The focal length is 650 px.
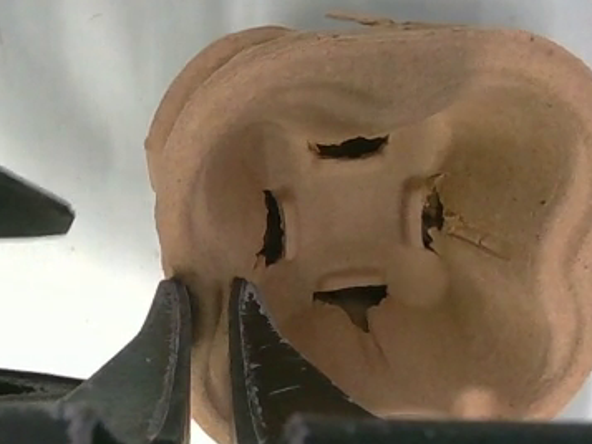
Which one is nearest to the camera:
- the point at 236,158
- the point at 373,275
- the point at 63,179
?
the point at 236,158

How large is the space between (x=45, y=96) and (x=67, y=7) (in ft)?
0.119

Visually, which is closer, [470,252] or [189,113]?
[189,113]

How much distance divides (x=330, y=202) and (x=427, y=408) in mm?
59

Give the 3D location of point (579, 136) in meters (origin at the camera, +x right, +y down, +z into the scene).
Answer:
(0.059, -0.018, 0.142)

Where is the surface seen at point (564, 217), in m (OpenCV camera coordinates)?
(0.058, -0.001, 0.148)

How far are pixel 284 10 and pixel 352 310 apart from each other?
102 millimetres

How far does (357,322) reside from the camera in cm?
18.4

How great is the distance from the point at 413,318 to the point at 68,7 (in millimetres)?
167

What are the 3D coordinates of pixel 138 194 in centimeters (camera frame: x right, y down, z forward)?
(-6.2, -1.1, 24.8)

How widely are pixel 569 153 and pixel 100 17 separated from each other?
0.553ft

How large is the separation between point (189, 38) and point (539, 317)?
14.6cm

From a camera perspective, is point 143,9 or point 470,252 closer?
point 470,252

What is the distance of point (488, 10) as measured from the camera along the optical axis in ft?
0.656

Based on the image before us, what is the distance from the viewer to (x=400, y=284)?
0.610ft

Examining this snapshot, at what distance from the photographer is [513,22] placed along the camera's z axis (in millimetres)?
199

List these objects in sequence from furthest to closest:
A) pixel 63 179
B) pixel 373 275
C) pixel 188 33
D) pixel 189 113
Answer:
1. pixel 63 179
2. pixel 188 33
3. pixel 373 275
4. pixel 189 113

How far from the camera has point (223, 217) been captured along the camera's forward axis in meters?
0.150

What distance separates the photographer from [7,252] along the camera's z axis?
0.274 metres

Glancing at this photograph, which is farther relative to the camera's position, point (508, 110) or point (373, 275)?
point (373, 275)

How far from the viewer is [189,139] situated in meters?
0.131

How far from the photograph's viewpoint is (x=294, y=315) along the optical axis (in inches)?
7.10

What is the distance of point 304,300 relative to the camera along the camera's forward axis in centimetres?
18.4
